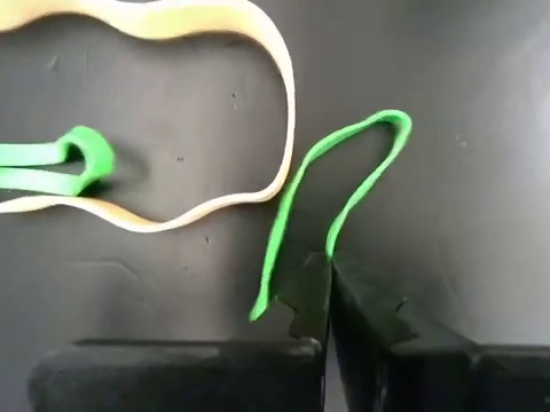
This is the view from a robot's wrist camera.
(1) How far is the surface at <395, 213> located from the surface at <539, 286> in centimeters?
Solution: 5.4 cm
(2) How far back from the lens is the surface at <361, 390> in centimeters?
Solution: 6.7 cm
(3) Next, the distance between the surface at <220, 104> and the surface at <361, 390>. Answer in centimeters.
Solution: 8.7 cm
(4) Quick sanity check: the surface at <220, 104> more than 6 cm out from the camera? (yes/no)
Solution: yes
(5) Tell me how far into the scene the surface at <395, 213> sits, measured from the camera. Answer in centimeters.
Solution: 11.5 cm
